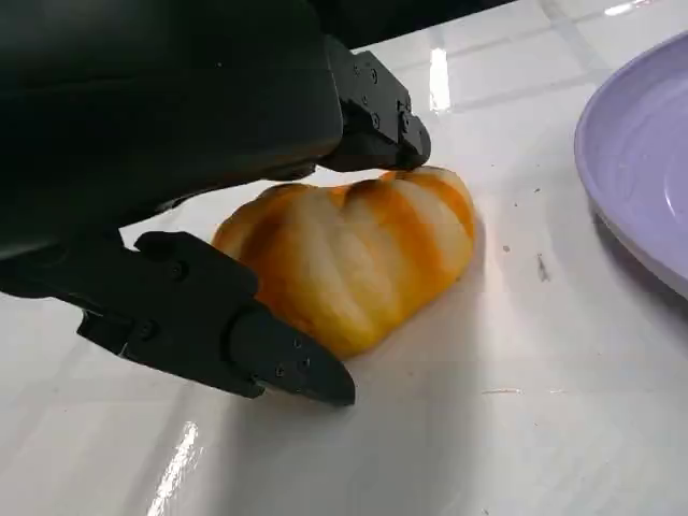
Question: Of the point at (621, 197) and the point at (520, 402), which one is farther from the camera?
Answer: the point at (621, 197)

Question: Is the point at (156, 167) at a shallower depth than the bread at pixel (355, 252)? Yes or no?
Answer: yes

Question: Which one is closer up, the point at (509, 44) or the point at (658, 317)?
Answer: the point at (658, 317)

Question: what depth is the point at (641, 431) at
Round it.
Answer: approximately 11 cm

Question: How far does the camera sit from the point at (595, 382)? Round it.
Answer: approximately 12 cm

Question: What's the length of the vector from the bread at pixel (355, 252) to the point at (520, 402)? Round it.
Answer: approximately 7 cm

